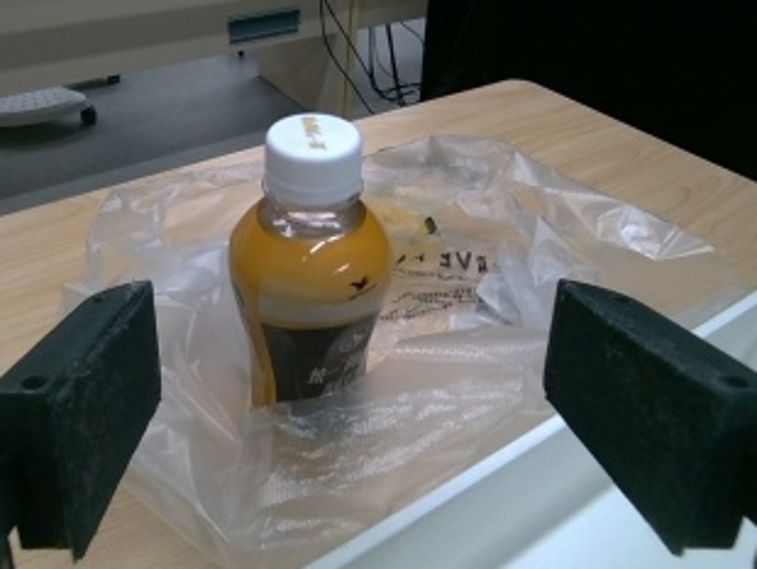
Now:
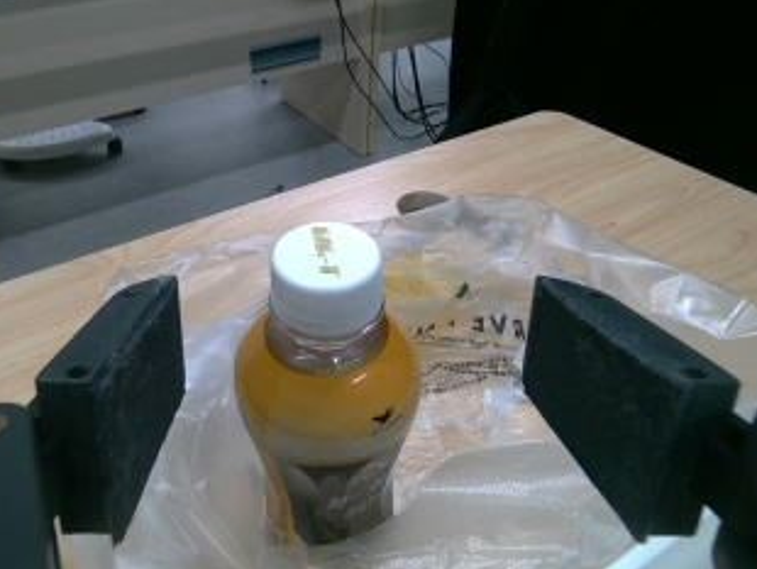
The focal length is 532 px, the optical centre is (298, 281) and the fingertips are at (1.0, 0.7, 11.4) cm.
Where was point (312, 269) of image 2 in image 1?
[302, 145]
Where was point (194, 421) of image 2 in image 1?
[188, 310]
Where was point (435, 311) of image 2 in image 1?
[407, 240]
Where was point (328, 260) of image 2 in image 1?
[316, 139]
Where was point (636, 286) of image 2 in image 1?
[585, 218]
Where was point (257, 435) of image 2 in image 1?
[248, 308]
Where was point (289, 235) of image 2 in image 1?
[281, 123]
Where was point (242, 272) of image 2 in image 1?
[230, 201]
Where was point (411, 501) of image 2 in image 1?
[382, 360]
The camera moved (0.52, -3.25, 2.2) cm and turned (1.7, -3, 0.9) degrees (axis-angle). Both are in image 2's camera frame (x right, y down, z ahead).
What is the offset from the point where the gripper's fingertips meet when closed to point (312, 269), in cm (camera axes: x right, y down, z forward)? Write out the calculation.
Match in image 1: (302, 145)
Lens distortion: small
Corrected for the turn = (302, 145) rotated by (-1.7, 3, -0.9) degrees = (328, 161)
Parallax in y = 161 − 269 = -108 px
Pixels from centre = 161 − 281 = -120 px
Depth = (focal length × move down − pixels from centre × move ahead) ÷ parallax = (532 × (-3.25) − (-120) × 2.2) ÷ (-108) = (-1729 − (-264)) ÷ (-108) = -1465 ÷ (-108) = 13.6 cm
Right of the camera = (x − centre x) × depth ÷ focal length = (312 − 298) × 13.6 ÷ 532 = 0.4 cm
Down from the camera = (y − centre y) × depth ÷ focal length = (269 − 281) × 13.6 ÷ 532 = -0.3 cm
From the fingertips = (right, down, depth) − fingertips = (0.4, -0.3, 13.6) − (1.0, 0.7, 11.4) = (-0.6, -1.0, 2.2) cm
If I closed now, would that point be between the fingertips? no
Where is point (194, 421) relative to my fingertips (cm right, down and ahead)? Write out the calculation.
Match in image 1: (188, 310)
Lens distortion: small
Corrected for the turn = (188, 310) rotated by (-1.7, 3, -0.9) degrees = (217, 327)
Parallax in y = 327 − 421 = -94 px
Pixels from centre = 327 − 281 = 46 px
Depth = (focal length × move down − pixels from centre × move ahead) ÷ parallax = (532 × (-3.25) − 46 × 2.2) ÷ (-94) = (-1729 − 101.2) ÷ (-94) = -1830.2 ÷ (-94) = 19.5 cm
Right of the camera = (x − centre x) × depth ÷ focal length = (194 − 298) × 19.5 ÷ 532 = -3.8 cm
Down from the camera = (y − centre y) × depth ÷ focal length = (421 − 281) × 19.5 ÷ 532 = 5.1 cm
From the fingertips = (right, down, depth) − fingertips = (-3.8, 5.1, 19.5) − (1.0, 0.7, 11.4) = (-4.8, 4.4, 8.1) cm
If I closed now, would that point be between the fingertips? no
